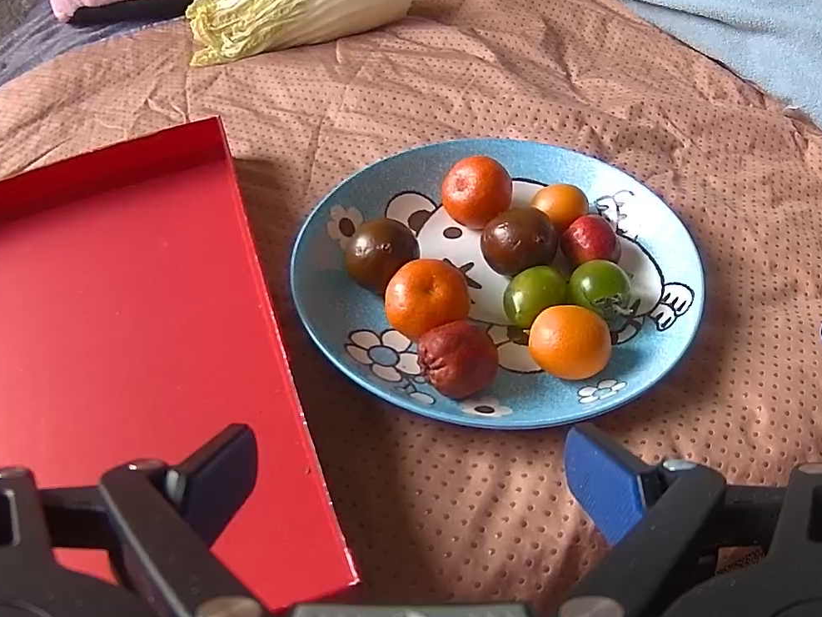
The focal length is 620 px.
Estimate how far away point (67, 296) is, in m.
0.318
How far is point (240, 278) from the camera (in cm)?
32.5
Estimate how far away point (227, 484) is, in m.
0.111
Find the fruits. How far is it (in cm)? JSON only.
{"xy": [519, 241], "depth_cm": 30.1}
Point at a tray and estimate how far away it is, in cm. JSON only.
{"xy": [70, 313], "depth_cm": 30.8}
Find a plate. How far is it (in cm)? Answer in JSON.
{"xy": [320, 313], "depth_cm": 28.2}
